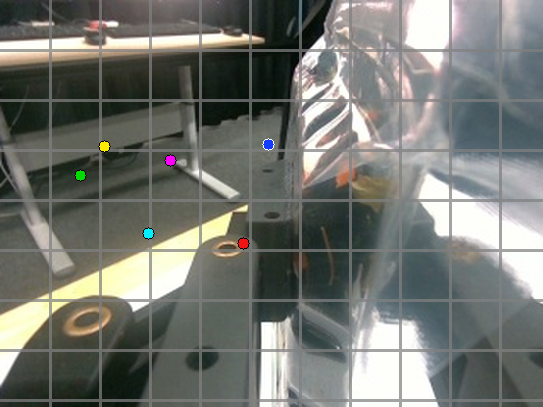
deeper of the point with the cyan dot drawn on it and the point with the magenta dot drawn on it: The point with the magenta dot drawn on it
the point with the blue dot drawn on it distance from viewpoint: 7.8 feet
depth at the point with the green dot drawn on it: 6.6 feet
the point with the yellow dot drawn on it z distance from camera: 5.5 feet
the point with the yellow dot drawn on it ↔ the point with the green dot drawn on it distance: 1.4 feet
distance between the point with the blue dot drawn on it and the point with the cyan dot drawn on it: 3.5 feet
